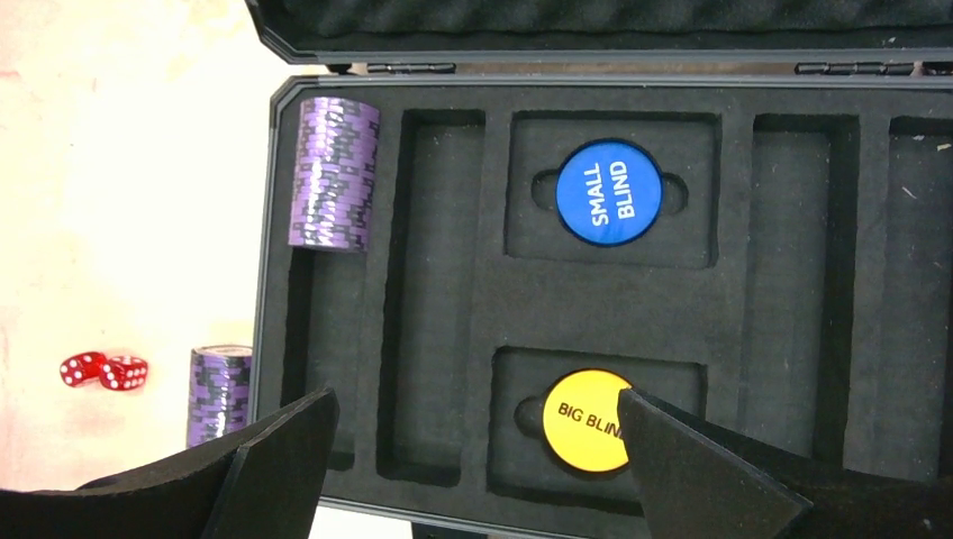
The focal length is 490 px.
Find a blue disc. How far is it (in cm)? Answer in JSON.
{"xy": [610, 179], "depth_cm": 23.0}
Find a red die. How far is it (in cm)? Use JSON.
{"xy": [124, 371], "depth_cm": 29.6}
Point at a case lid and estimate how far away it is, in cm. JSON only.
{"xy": [316, 30], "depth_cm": 23.8}
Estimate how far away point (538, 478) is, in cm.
22.8
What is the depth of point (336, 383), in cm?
25.6
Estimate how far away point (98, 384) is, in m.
0.317
